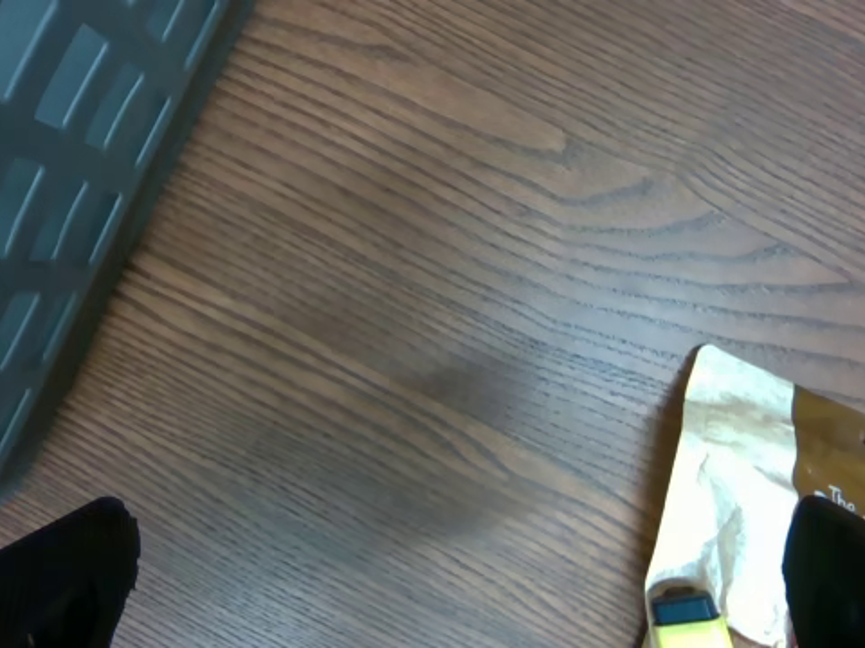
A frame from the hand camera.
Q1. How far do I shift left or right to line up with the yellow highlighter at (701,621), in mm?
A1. 91 millimetres right

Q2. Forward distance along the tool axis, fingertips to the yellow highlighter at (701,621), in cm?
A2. approximately 6.9 centimetres

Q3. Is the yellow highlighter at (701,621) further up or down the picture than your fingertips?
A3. down

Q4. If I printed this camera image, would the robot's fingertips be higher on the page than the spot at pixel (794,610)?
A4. yes

